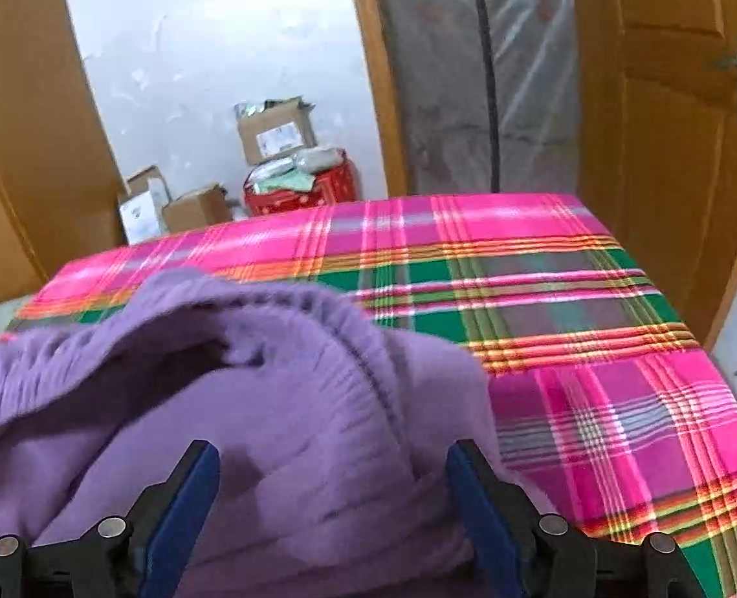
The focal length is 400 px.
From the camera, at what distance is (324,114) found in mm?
1174

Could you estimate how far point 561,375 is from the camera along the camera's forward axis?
22.3 centimetres

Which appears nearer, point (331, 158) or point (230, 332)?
point (230, 332)

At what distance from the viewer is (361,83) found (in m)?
1.120

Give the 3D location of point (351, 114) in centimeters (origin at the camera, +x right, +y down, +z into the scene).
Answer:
(-4.4, -59.1, 117.6)

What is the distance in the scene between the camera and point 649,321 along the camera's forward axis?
248 mm

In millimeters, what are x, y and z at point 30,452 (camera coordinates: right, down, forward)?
(-154, 66, 123)

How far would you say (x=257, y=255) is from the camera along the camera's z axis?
406 mm

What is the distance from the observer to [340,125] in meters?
1.196

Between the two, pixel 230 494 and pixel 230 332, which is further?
pixel 230 332

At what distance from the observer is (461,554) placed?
10.2cm

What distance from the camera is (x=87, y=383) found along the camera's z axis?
0.453ft

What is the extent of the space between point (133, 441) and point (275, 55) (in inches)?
49.25

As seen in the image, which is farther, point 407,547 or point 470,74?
point 470,74

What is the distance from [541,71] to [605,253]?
1.382m

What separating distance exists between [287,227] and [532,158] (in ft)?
4.694

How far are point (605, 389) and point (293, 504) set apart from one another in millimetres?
196

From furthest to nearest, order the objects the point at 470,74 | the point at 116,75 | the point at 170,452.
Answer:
1. the point at 470,74
2. the point at 116,75
3. the point at 170,452

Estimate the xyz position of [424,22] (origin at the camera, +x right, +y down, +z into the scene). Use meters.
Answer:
(0.224, -1.028, 1.208)

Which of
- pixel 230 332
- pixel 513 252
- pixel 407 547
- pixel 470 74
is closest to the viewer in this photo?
pixel 407 547

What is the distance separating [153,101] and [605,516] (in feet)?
4.929

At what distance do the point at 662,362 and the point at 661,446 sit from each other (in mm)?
70

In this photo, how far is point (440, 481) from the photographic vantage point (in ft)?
0.366
